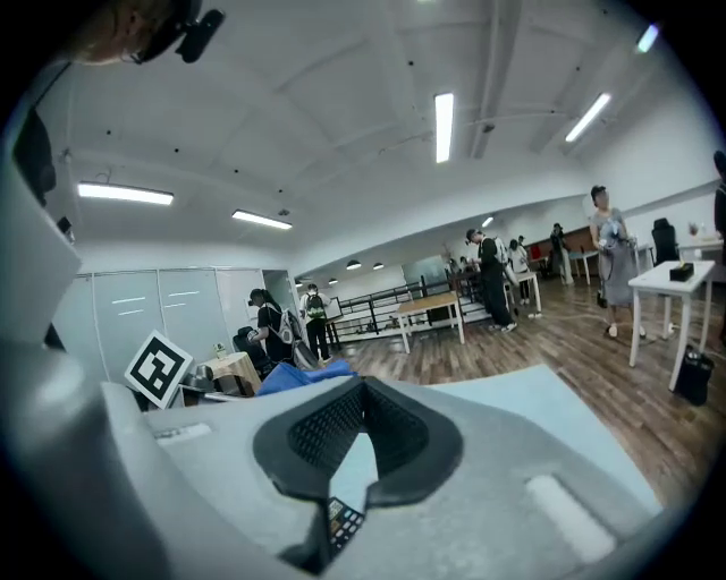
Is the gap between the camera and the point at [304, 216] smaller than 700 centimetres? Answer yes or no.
yes
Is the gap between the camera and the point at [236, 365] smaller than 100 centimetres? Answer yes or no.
no
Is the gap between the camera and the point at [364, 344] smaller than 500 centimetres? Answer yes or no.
yes
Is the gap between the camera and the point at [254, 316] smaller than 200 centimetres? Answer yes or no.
no
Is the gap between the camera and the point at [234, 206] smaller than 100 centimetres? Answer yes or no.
no
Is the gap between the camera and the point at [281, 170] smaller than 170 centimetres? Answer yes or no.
no
